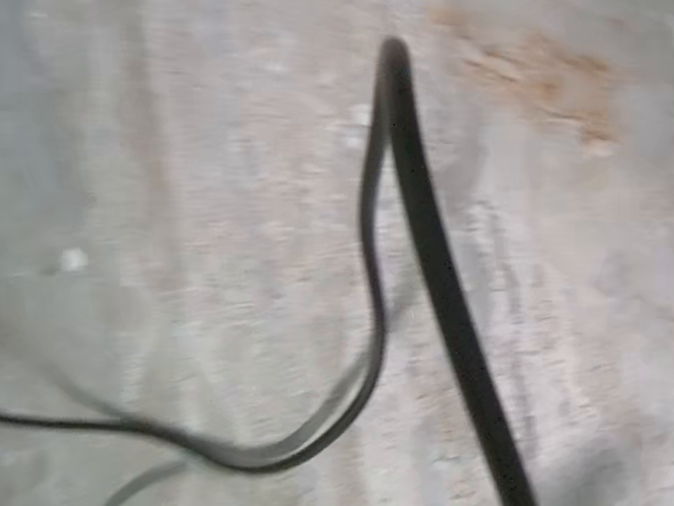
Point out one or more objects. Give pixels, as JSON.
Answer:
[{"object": "black cable", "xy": [446, 290]}]

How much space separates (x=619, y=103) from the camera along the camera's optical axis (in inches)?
5.90

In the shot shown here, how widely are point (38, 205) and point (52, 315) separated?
0.115 feet

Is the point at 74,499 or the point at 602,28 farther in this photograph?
the point at 74,499

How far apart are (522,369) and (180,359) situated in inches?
4.60

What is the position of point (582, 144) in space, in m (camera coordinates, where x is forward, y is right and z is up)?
(0.157, 0.059, 0.025)

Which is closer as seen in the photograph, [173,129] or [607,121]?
[607,121]

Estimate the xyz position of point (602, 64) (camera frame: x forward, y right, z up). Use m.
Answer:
(0.151, 0.062, 0.042)

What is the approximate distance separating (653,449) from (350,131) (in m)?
0.112

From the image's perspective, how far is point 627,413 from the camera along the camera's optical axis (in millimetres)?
158

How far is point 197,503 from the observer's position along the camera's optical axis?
249mm

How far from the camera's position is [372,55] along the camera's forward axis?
18.8 cm

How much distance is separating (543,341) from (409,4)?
0.089 metres

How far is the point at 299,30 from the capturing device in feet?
0.659

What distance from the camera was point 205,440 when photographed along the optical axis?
0.243 meters

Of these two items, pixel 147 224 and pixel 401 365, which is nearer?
pixel 401 365

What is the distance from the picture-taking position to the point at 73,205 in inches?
10.35

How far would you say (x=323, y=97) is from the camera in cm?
19.9
